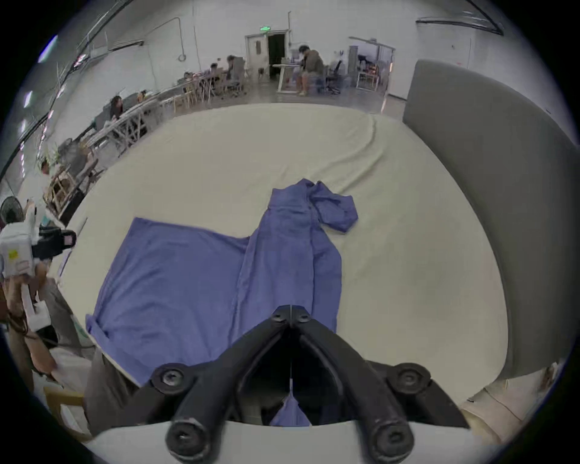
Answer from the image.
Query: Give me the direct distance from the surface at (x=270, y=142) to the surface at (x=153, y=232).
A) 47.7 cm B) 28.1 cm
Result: A) 47.7 cm
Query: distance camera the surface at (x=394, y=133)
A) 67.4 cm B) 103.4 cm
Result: A) 67.4 cm
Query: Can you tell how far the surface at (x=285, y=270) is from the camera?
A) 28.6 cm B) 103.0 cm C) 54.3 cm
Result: A) 28.6 cm
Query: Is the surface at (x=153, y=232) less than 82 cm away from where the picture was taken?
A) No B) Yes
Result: B) Yes
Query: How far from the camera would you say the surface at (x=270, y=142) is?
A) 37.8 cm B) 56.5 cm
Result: B) 56.5 cm
